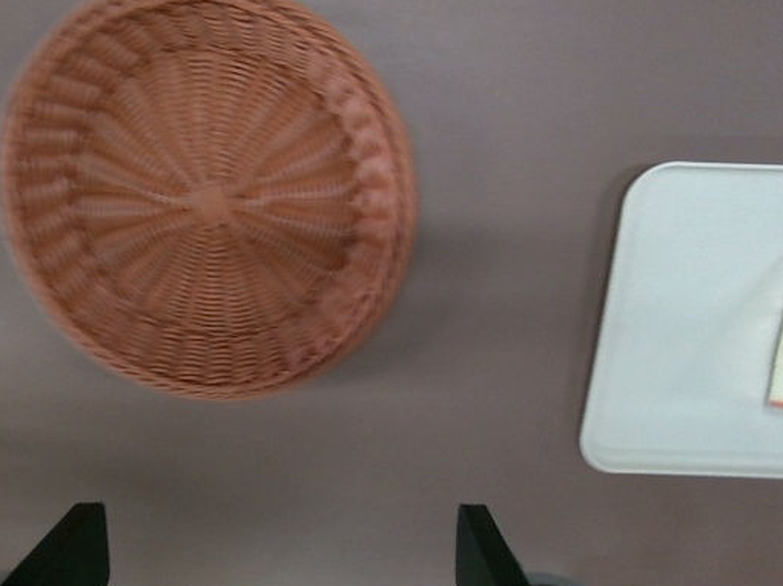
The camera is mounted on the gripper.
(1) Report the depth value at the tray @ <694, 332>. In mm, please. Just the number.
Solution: 488
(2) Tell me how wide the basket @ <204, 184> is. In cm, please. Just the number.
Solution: 28.6
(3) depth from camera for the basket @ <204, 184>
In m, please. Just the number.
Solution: 0.453
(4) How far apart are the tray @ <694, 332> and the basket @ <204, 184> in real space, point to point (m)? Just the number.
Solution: 0.413
